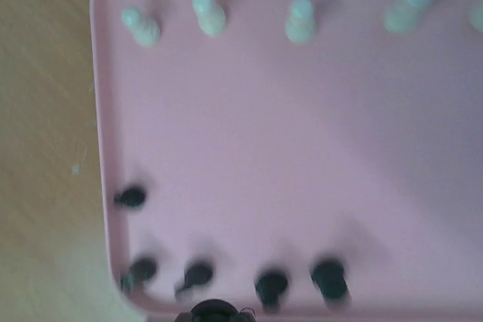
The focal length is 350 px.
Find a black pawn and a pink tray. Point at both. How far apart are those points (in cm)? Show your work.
Black pawn: at (271, 284), depth ≈ 19.9 cm
Pink tray: at (350, 144), depth ≈ 19.2 cm
Offset across the image ≈ 8.8 cm
Depth offset = 19.9 - 19.2 = 0.7 cm
Distance = √(offset across the image² + depth offset²) = √(8.8² + 0.7²) = 8.8 cm
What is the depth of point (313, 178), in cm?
19.8
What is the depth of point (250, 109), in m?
0.201
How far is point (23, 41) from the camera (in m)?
0.230
